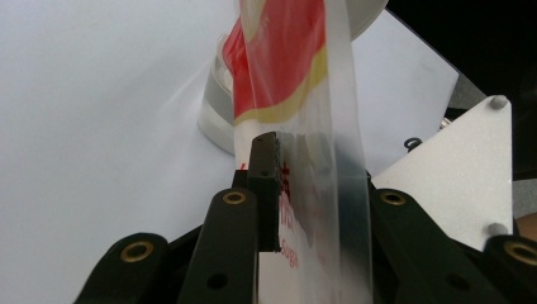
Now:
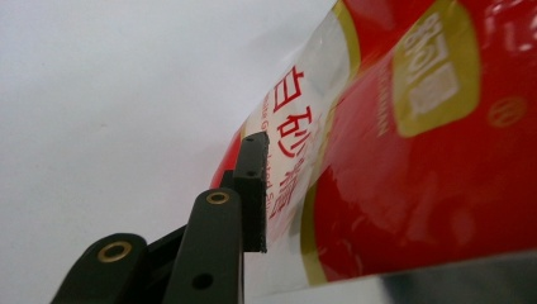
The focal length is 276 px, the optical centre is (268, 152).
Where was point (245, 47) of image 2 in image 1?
[117, 97]
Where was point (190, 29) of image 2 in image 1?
[45, 89]
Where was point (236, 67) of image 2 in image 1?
[104, 129]
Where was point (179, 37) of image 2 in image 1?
[30, 104]
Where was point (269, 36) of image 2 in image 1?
[150, 72]
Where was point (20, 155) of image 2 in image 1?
out of view
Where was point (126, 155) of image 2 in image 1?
out of view
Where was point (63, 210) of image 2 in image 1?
out of view
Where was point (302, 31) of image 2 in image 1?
[195, 52]
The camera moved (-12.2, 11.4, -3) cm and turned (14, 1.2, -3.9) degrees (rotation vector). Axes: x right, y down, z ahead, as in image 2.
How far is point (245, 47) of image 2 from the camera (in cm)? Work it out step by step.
Same point in image 1: (117, 97)
Lens distortion: small
Corrected for the turn = (117, 97) rotated by (-14, -1.2, 3.9) degrees = (115, 155)
Disparity in x = 115 - 245 = -130 px
Pixels from centre = 115 - 268 = -153 px
Depth = (focal length * move right - pixels from centre * move ahead) / disparity = (276 * (-12.2) - (-153) * (-3)) / (-130) = (-3367.2 - 459) / (-130) = -3826.2 / (-130) = 29.4 cm
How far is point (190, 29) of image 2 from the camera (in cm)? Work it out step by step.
Same point in image 1: (45, 89)
Lens distortion: small
Corrected for the turn = (45, 89) rotated by (-14, -1.2, 3.9) degrees = (45, 142)
Disparity in x = 45 - 190 = -145 px
Pixels from centre = 45 - 268 = -223 px
Depth = (focal length * move right - pixels from centre * move ahead) / disparity = (276 * (-12.2) - (-223) * (-3)) / (-145) = (-3367.2 - 669) / (-145) = -4036.2 / (-145) = 27.8 cm
